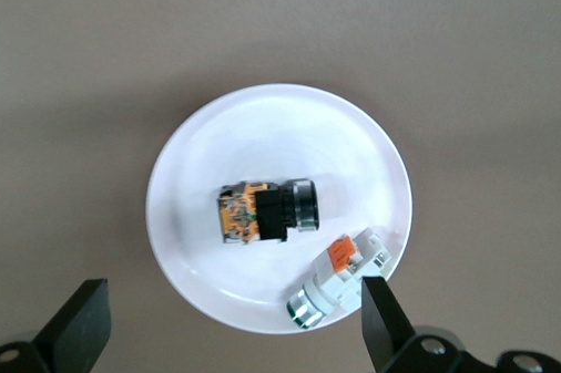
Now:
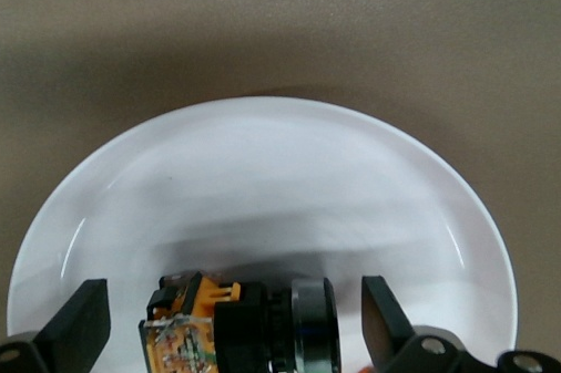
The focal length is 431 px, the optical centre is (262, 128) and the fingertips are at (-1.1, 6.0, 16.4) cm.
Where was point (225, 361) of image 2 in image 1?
[261, 217]
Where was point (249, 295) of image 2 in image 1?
[272, 187]
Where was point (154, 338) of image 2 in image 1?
[224, 207]
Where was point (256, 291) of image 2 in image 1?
[275, 186]
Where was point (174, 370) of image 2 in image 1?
[235, 224]
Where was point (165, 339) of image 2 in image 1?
[230, 208]
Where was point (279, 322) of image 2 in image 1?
[287, 199]
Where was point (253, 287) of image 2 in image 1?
[273, 185]
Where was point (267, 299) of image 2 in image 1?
[281, 190]
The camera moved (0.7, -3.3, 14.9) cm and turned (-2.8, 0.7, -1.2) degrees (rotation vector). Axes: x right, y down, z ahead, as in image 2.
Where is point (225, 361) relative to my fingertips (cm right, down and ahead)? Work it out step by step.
In image 1: (261, 217)
Lens distortion: small
Corrected for the turn = (261, 217) rotated by (2.8, -0.7, 1.2) degrees = (254, 195)
Disparity in y = 195 − 361 = -166 px
Pixels from centre = 195 − 128 = 67 px
Depth = (focal length × move down − pixels from centre × move ahead) / disparity = (431 × (-3.3) − 67 × 14.9) / (-166) = (-1422.3 − 998.3) / (-166) = -2420.6 / (-166) = 14.6 cm
Right of the camera = (x − centre x) × depth / focal length = (225 − 262) × 14.6 / 431 = -1.3 cm
Down from the camera = (y − centre y) × depth / focal length = (361 − 128) × 14.6 / 431 = 7.9 cm
From the fingertips = (right, down, depth) − fingertips = (-1.3, 7.9, 14.6) − (-1.1, 6.0, 16.4) = (-0.2, 1.9, -1.8) cm
Is that point where the fingertips would close? maybe
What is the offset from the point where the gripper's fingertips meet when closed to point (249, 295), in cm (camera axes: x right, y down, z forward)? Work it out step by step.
In image 1: (272, 187)
Lens distortion: small
Corrected for the turn = (272, 187) rotated by (2.8, -0.7, 1.2) degrees = (266, 166)
Disparity in y = 166 − 295 = -129 px
Pixels from centre = 166 − 128 = 38 px
Depth = (focal length × move down − pixels from centre × move ahead) / disparity = (431 × (-3.3) − 38 × 14.9) / (-129) = (-1422.3 − 566.2) / (-129) = -1988.5 / (-129) = 15.4 cm
Right of the camera = (x − centre x) × depth / focal length = (249 − 262) × 15.4 / 431 = -0.5 cm
Down from the camera = (y − centre y) × depth / focal length = (295 − 128) × 15.4 / 431 = 6.0 cm
From the fingertips = (right, down, depth) − fingertips = (-0.5, 6.0, 15.4) − (-1.1, 6.0, 16.4) = (0.6, 0.0, -1.0) cm
Is that point where the fingertips would close? yes
